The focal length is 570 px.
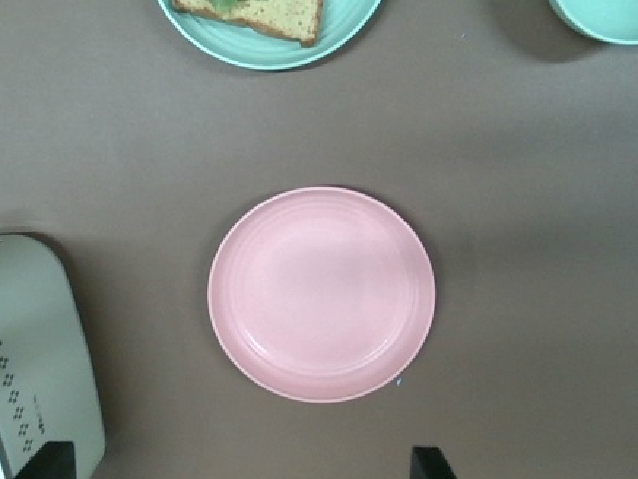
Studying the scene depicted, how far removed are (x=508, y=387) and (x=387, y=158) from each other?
247 mm

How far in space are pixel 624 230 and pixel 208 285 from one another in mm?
372

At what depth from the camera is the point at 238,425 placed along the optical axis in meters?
0.550

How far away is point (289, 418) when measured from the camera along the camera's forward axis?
54.9cm

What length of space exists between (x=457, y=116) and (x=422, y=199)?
0.075m

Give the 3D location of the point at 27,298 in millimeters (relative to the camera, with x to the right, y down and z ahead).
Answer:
(-230, 46, 429)

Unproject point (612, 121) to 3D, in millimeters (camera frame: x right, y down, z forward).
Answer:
(243, -97, 490)

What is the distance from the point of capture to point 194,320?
1.727 feet

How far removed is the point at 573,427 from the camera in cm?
55.1

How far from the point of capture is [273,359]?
1.719ft

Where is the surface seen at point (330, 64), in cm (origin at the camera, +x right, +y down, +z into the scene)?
(0.9, -14.5, 47.8)

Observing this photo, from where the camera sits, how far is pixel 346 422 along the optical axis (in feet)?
1.805

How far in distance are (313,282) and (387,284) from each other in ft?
0.220

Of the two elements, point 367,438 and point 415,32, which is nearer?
point 415,32

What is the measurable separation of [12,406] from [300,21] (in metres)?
0.360

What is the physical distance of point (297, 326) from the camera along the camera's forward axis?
20.57 inches

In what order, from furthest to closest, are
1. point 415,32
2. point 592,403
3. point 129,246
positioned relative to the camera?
point 592,403 > point 129,246 > point 415,32

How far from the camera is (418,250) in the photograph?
1.638 ft

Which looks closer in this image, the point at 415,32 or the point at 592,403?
the point at 415,32

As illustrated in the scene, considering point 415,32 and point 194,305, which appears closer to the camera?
point 415,32

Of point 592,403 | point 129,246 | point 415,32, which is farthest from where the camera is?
point 592,403

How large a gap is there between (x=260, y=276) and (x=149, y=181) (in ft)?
0.428

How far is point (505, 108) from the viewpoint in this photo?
48.7 centimetres
